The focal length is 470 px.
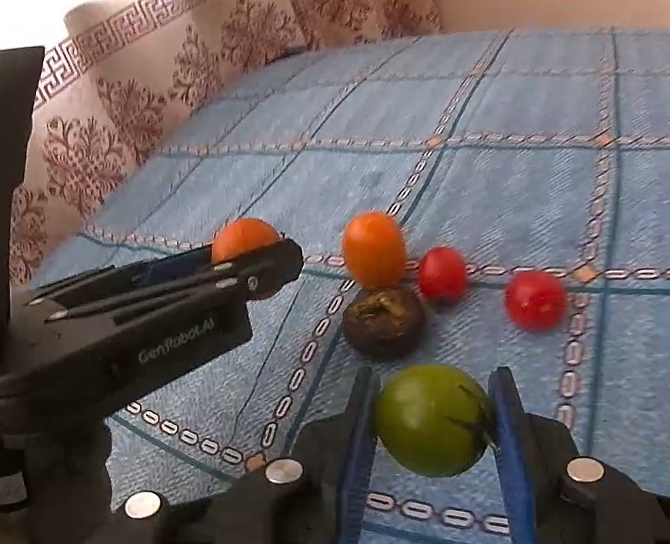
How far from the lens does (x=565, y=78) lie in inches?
12.85

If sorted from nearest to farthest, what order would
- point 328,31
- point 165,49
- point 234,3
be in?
point 165,49
point 234,3
point 328,31

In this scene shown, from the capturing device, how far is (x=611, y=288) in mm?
178

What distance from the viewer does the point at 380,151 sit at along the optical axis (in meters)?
0.360

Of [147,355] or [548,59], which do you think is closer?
[147,355]

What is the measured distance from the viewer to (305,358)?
0.227 metres

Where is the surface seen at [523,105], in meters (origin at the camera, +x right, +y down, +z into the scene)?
(0.138, -0.126, 0.320)

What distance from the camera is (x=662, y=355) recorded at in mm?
146

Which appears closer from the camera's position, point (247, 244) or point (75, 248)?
point (247, 244)

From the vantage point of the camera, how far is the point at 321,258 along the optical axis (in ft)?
0.928

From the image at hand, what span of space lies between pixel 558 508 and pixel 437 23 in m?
1.168

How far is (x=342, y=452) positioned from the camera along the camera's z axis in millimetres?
85

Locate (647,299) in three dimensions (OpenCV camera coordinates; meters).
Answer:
(0.128, 0.012, 0.165)

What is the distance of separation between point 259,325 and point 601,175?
20.9 centimetres

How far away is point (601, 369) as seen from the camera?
0.515 ft

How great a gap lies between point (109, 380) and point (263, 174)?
315 mm

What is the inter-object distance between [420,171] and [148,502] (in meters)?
0.279

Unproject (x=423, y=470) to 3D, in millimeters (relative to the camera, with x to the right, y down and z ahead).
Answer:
(19, 47, 103)

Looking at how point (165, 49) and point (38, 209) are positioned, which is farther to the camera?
point (165, 49)

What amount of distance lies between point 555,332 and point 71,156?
0.504 m

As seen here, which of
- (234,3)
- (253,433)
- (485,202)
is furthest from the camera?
(234,3)

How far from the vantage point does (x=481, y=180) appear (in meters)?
0.276

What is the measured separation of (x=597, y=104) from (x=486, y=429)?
0.924 ft
